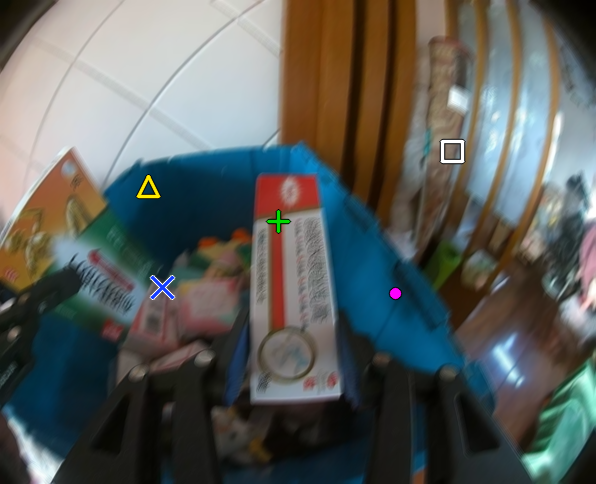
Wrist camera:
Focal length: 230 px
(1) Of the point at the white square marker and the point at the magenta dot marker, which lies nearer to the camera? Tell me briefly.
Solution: That's the point at the magenta dot marker.
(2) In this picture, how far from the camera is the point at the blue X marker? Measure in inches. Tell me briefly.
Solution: Looks like 13 inches.
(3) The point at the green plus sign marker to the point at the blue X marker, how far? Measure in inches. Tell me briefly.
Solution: That's roughly 11 inches.
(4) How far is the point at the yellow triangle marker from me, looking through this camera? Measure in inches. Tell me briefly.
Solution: Roughly 17 inches from the viewpoint.
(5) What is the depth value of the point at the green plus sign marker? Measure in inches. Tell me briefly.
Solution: 5 inches or so.
